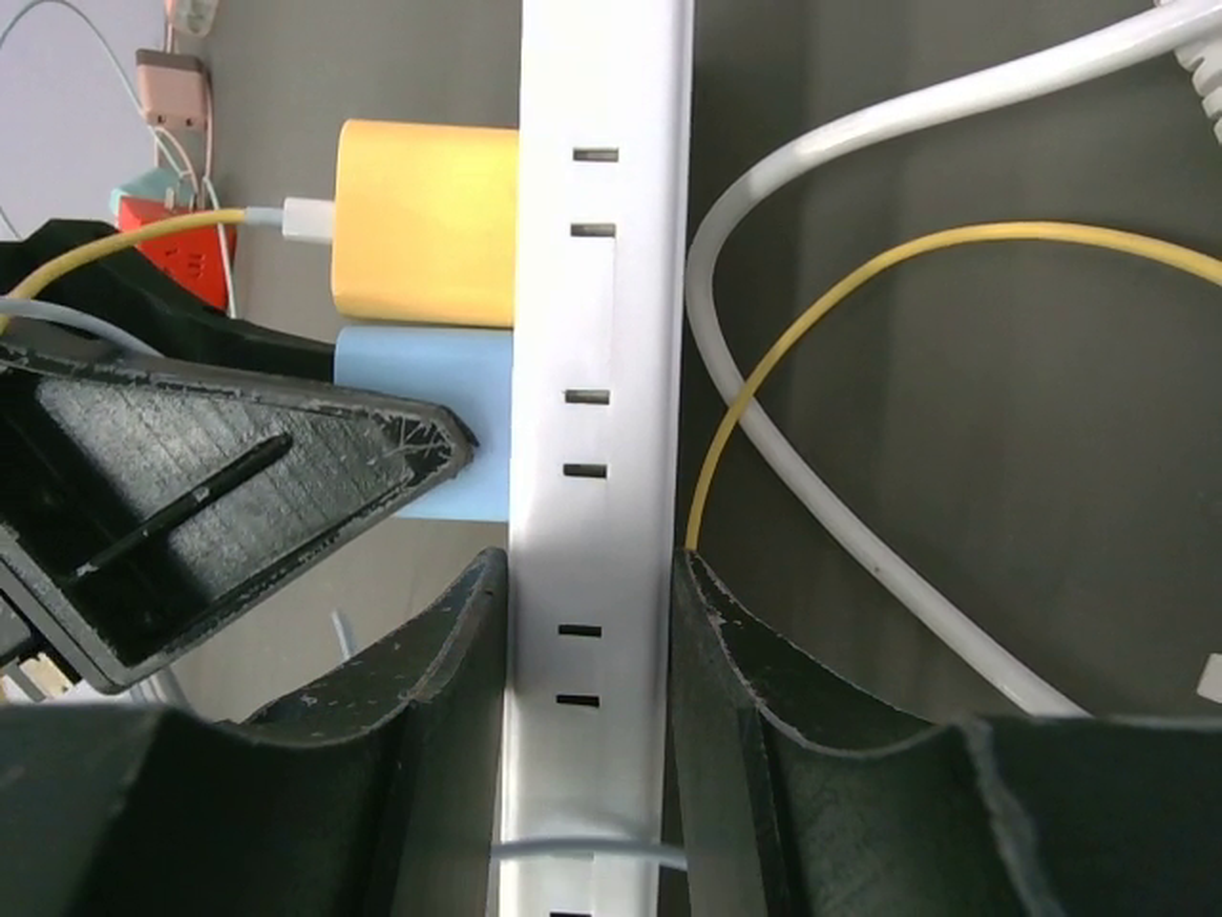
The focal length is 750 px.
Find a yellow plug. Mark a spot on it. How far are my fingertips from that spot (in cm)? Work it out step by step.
Where the fingertips would meet: at (592, 566), depth ≈ 14.9 cm
Yellow plug: at (426, 191), depth ≈ 15.6 cm
Ahead = object depth - fingertip depth = 15.6 - 14.9 = 0.7 cm
Right of the fingertips ≈ -3.5 cm
Down from the fingertips ≈ -7.7 cm
Straight-line distance = sqrt(ahead^2 + right^2 + down^2) = sqrt(0.7^2 + (-3.5)^2 + (-7.7)^2) = 8.5 cm
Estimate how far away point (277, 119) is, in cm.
43.3
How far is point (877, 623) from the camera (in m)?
0.160
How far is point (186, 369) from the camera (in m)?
0.146
